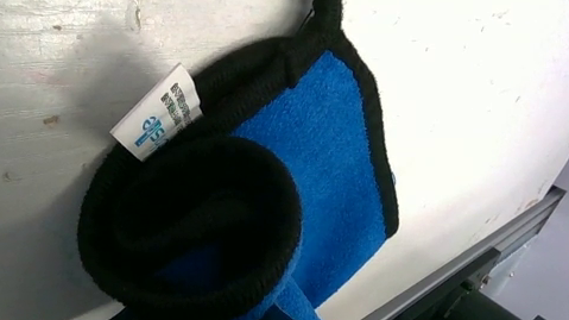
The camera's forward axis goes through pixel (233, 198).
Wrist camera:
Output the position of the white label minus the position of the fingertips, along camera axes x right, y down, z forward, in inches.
-0.3, -1.8, -1.3

